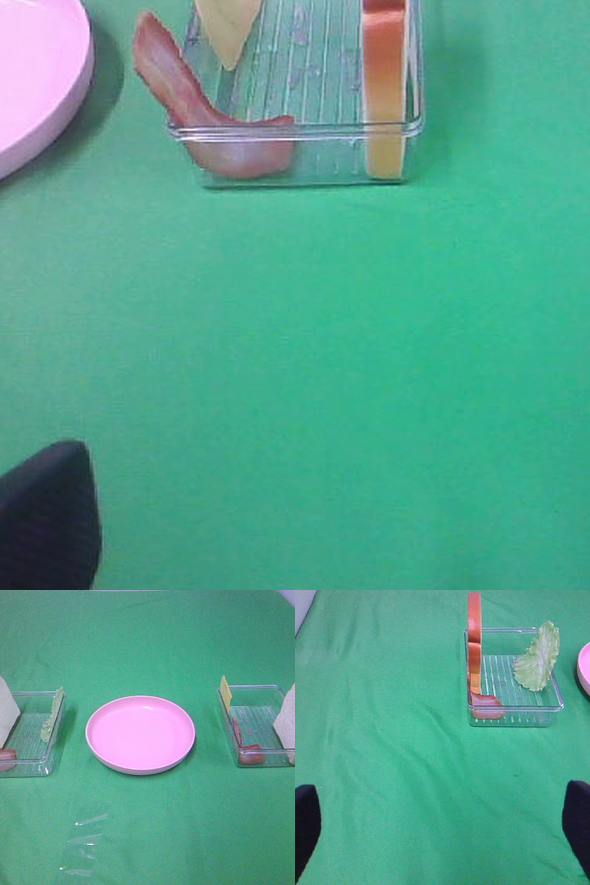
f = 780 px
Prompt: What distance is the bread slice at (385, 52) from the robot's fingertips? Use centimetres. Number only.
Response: 28.2

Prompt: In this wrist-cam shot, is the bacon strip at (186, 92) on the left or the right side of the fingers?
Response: left

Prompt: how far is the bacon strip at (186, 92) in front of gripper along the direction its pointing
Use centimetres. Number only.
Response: 30.9

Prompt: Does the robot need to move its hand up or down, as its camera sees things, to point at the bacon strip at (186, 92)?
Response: up

